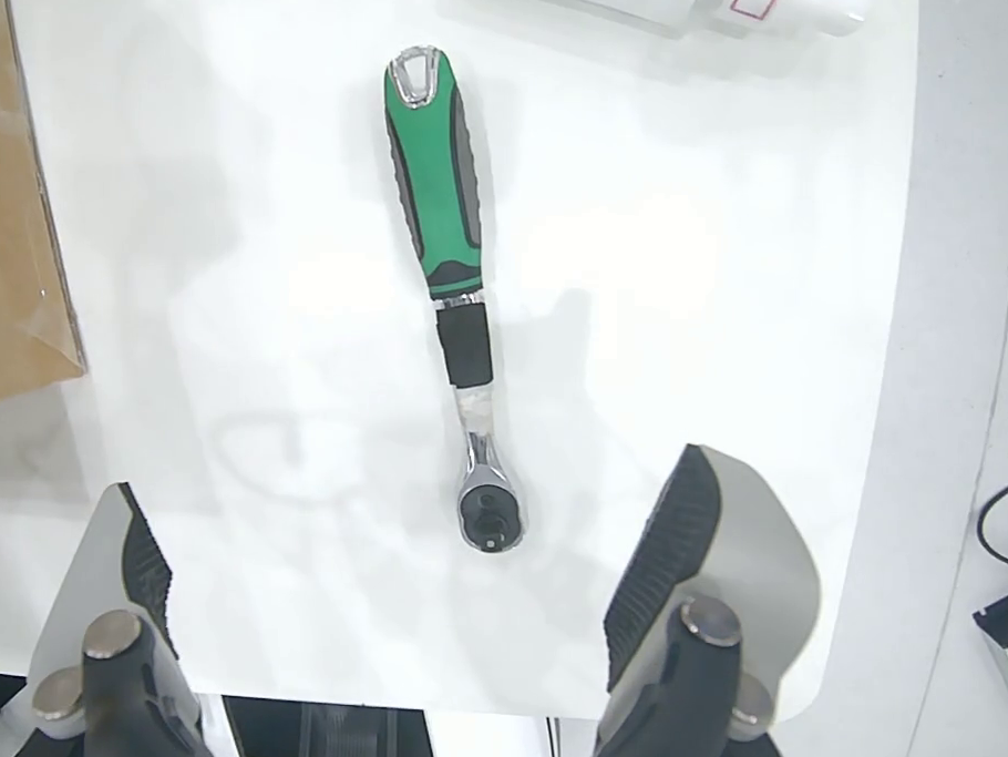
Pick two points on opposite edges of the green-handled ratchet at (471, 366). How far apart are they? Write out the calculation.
True size ≈ 20.2 cm
Opposite edges: (412, 48), (505, 549)
Apparent size = √((505 - 412)² + (549 - 48)²) = 510 px
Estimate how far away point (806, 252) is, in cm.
19.9
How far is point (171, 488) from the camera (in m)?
0.30
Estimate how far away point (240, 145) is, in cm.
22.4
